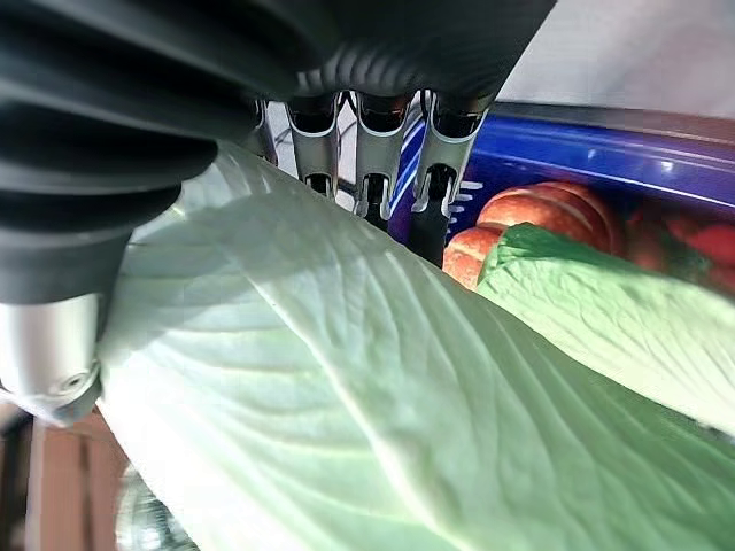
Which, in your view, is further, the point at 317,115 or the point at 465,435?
the point at 317,115

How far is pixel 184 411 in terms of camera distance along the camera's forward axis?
0.07 meters

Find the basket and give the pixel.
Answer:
(597, 148)

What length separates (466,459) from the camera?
2.46 inches

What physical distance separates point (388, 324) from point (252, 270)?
31 millimetres

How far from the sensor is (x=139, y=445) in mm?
79

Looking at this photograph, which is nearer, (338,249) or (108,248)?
(108,248)

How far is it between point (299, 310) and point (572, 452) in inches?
2.17

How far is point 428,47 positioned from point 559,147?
0.25 m

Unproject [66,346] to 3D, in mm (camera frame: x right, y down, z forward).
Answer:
(-51, 9, 66)

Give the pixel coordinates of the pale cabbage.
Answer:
(343, 378)

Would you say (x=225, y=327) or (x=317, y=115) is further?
(x=317, y=115)

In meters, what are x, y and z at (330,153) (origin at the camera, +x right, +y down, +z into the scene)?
(-0.007, -0.049, 0.126)

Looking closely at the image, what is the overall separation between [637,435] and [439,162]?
0.325 ft

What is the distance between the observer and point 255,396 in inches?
2.66

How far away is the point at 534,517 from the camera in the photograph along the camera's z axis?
0.192ft

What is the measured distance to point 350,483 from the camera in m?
0.06

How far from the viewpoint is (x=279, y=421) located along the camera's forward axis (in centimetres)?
6.6

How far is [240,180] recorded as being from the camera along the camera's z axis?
0.288 ft
